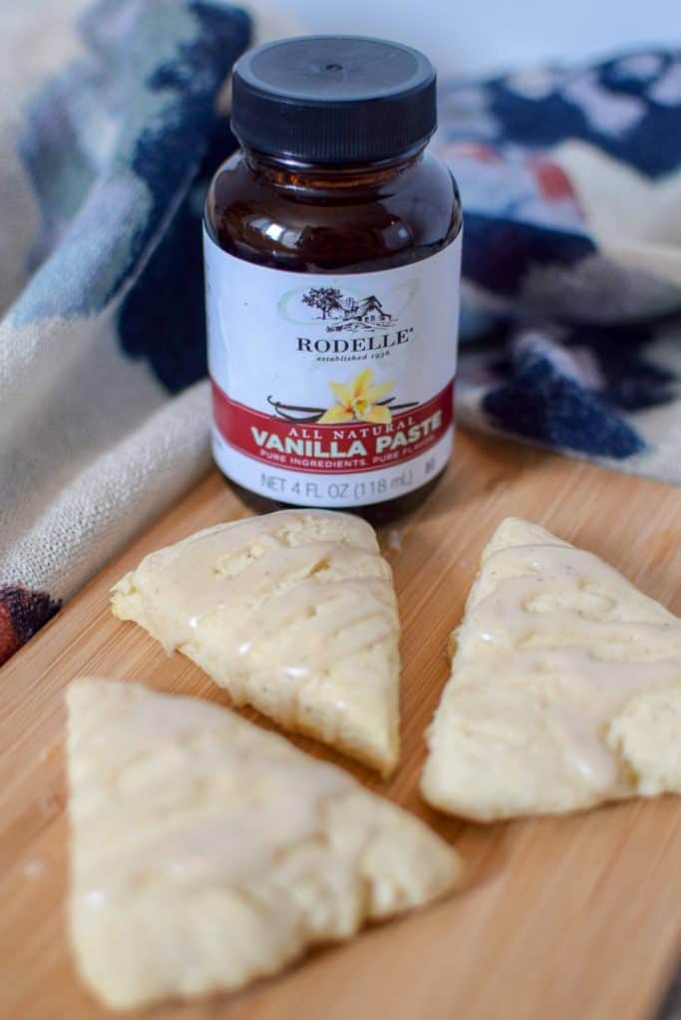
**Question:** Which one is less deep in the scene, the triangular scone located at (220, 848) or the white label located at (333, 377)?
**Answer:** the triangular scone

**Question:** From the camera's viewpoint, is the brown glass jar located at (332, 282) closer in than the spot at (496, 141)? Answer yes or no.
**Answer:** yes

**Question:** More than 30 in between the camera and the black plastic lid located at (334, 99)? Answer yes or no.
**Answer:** no

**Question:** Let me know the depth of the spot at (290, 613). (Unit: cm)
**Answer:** Somewhere near 35.8 cm.

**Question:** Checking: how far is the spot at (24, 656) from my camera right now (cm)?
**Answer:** 37.7 cm.

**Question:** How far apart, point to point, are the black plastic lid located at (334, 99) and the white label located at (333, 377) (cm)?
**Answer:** About 6.0 cm apart.

